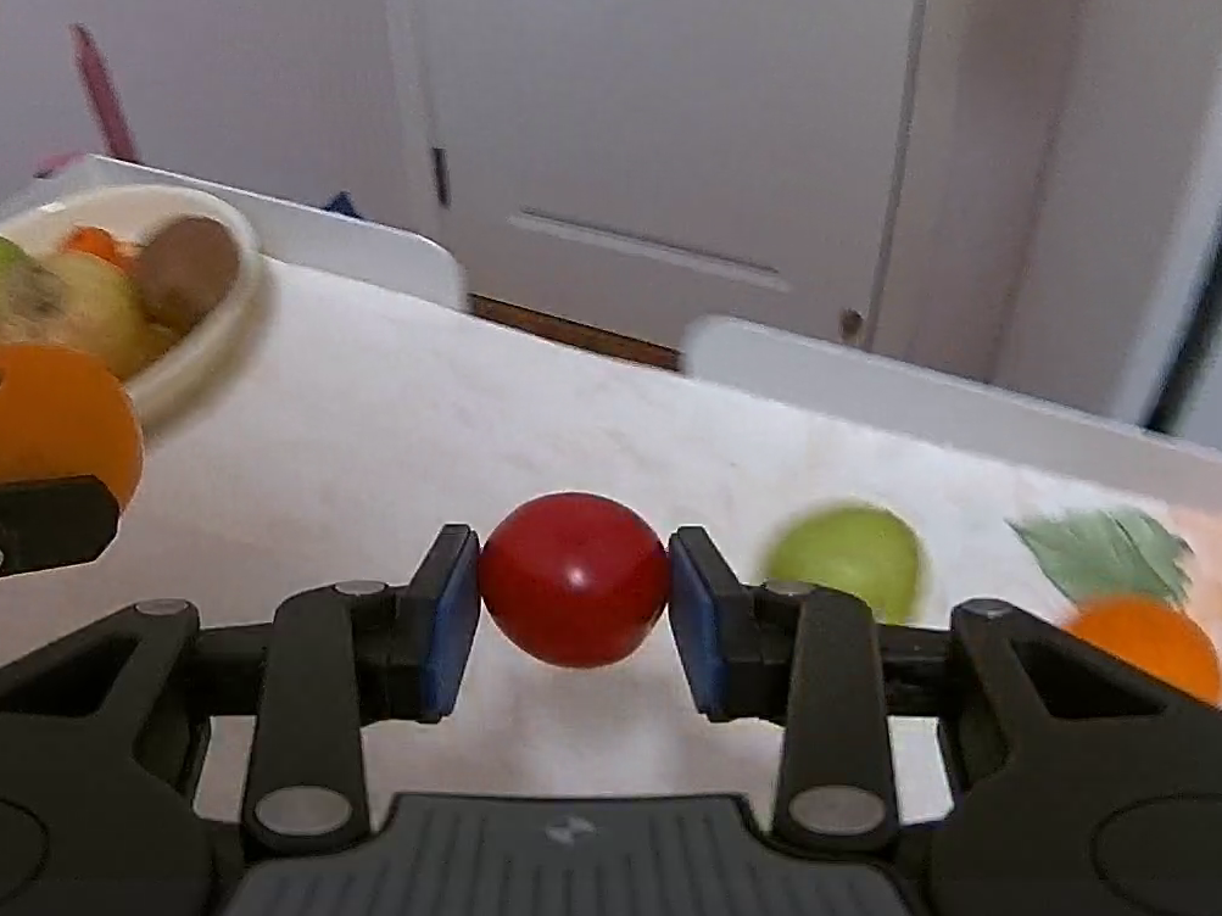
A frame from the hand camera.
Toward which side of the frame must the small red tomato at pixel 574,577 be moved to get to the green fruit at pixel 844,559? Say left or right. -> right
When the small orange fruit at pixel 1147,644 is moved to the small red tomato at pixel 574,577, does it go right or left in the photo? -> left
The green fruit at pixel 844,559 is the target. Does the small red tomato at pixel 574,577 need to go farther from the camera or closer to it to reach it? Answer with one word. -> farther
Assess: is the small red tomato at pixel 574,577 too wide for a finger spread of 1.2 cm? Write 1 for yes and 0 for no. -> 1
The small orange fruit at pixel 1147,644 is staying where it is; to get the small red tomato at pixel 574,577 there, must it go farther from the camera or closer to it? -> farther
